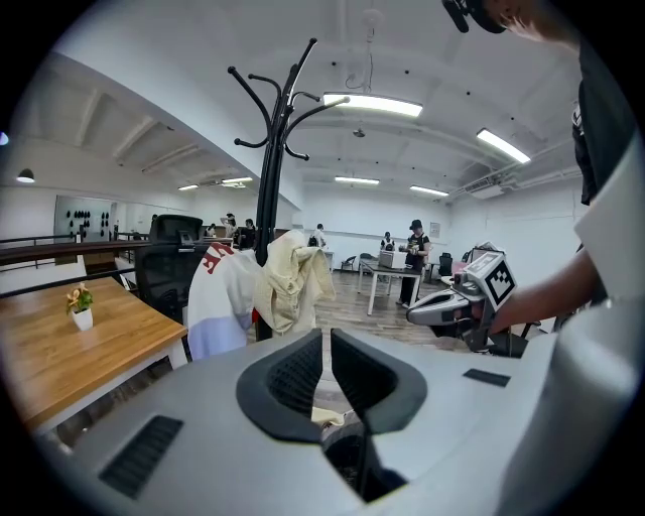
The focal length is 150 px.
- closest between the point at column 253, row 188 and the black coat stand at column 270, row 152: the black coat stand at column 270, row 152
- distance camera to the point at column 232, row 260: 0.3 m
- the point at column 429, row 284 distance from viewpoint: 4.3 m
- the point at column 426, row 344 camera range: 1.5 m
- camera range to the point at column 359, row 310: 2.4 m
